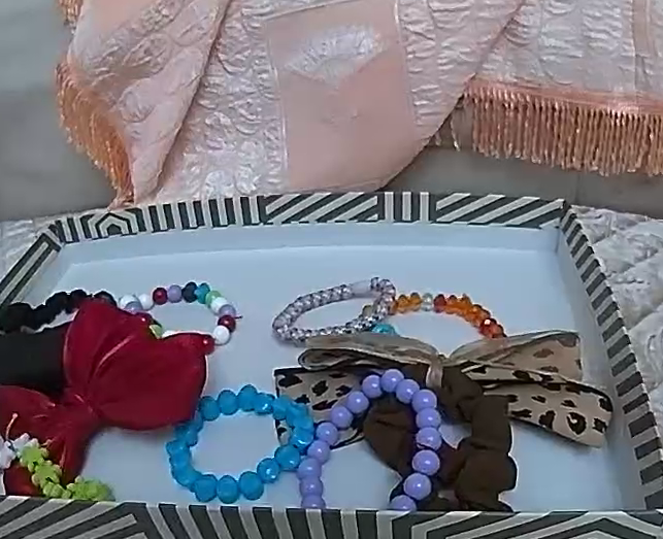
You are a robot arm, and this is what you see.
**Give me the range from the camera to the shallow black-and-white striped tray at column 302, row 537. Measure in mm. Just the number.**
193

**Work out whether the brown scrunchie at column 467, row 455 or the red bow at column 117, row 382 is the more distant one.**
red bow

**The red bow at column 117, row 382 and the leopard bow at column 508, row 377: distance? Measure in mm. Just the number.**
165

